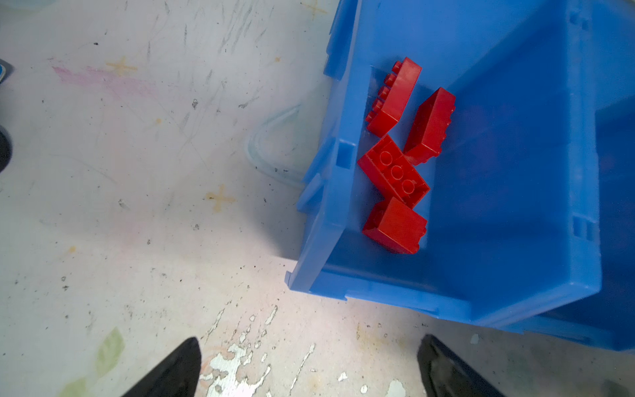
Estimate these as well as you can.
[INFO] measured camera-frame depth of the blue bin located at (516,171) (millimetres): 169
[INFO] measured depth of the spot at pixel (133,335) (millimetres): 160
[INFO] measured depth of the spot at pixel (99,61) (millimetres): 193
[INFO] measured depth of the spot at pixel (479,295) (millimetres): 169
